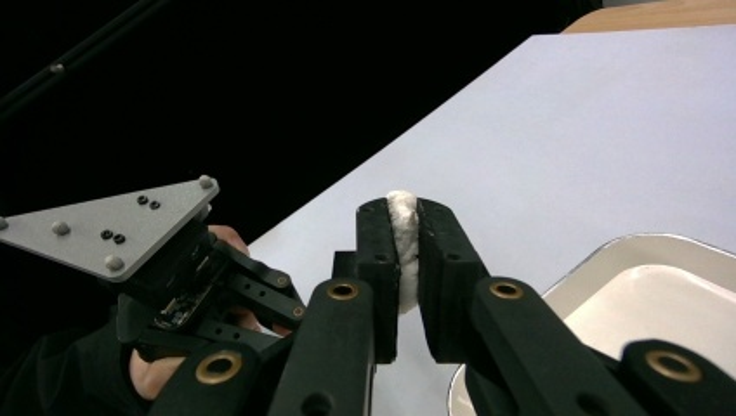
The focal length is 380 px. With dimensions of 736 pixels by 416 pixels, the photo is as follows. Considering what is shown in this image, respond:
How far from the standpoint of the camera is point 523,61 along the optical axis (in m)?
0.483

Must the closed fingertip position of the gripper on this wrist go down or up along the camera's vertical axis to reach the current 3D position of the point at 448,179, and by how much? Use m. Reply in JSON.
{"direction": "up", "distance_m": 0.034}

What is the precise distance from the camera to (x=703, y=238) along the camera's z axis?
19.9 centimetres

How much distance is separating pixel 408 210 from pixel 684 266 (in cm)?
16.1

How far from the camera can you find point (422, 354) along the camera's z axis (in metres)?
0.240

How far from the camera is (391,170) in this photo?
1.476ft

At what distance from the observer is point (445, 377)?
0.721 feet

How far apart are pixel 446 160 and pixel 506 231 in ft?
0.458

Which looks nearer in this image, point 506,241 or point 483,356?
point 483,356

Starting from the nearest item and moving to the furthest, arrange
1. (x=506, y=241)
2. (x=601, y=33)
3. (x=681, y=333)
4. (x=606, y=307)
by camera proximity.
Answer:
(x=681, y=333) → (x=606, y=307) → (x=506, y=241) → (x=601, y=33)

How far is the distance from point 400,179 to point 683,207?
256mm

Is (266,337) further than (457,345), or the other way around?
(266,337)

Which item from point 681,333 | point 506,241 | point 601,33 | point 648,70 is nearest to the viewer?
point 681,333

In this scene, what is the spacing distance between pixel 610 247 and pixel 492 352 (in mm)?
178

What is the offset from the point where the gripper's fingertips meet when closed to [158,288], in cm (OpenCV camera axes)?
(-9.5, 2.7, 4.3)

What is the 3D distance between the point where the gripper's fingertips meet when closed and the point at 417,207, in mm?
16

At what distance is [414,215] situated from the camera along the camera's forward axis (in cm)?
12.0

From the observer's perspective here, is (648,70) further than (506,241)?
Yes

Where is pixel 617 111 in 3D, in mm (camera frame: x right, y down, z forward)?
(208, -80, 312)

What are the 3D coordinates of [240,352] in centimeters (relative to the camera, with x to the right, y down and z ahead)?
(-2.0, 2.3, 6.0)

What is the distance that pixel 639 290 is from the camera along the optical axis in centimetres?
19.5

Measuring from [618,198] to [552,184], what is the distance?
0.050m

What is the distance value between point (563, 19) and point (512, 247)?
1.161 metres

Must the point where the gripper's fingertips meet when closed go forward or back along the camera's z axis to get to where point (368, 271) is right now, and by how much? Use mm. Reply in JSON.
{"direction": "back", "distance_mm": 32}

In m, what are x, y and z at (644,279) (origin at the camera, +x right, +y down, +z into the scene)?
(0.147, 0.038, 0.198)

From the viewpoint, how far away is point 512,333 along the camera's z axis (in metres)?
0.060

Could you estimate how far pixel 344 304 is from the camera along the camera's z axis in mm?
69
